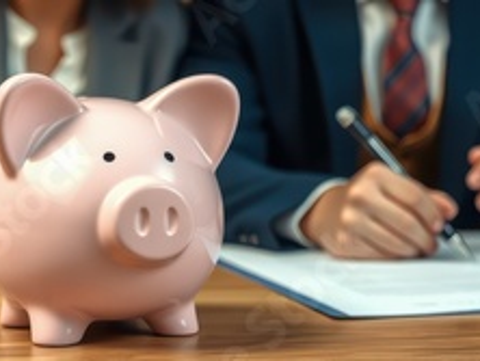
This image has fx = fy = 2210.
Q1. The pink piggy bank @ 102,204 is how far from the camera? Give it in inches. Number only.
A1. 53.3

